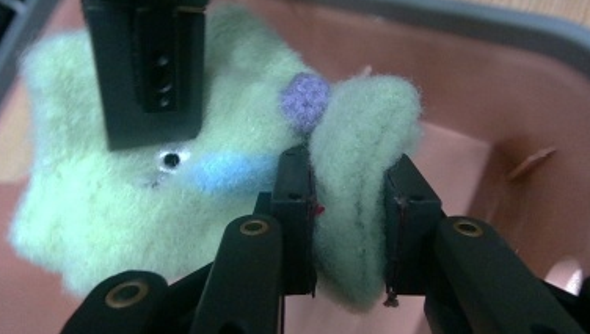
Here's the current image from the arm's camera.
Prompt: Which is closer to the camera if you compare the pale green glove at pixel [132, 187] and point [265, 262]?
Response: point [265, 262]

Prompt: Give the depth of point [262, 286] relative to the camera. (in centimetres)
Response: 5

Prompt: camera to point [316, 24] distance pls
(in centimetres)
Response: 14

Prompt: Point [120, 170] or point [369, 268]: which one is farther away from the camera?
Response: point [120, 170]

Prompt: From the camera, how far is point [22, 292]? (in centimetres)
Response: 19

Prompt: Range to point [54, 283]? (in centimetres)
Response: 21

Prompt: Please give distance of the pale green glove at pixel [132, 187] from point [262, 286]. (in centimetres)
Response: 6

